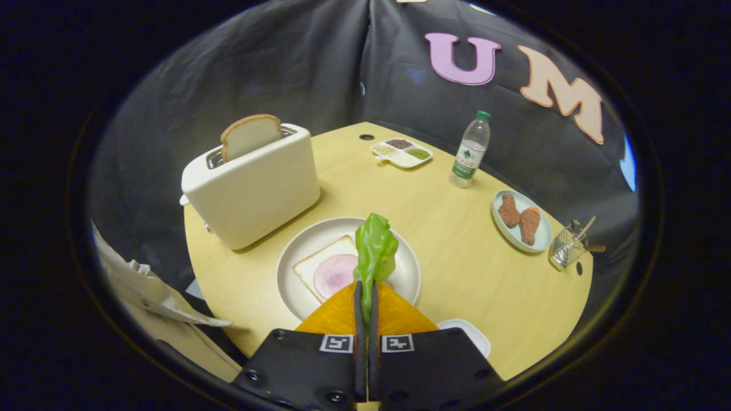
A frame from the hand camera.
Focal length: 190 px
Q1. Which has the larger distance to the camera, the spot at (390, 102) or the spot at (213, 241)? Answer in a sentence.
A1. The spot at (390, 102) is the more distant one.

Q2. Compute the depth of the spot at (519, 217) in camera coordinates. Give it in inches. Tell me briefly.
A2. Roughly 13.9 inches from the viewpoint.

Q3. The spot at (518, 184): less than 9.6 inches from camera?
A3. no

Q4. Judging from the image, how far is the spot at (213, 241) from the spot at (314, 182), in inches? Tell me briefly.
A4. Best guess: 10.5 inches.

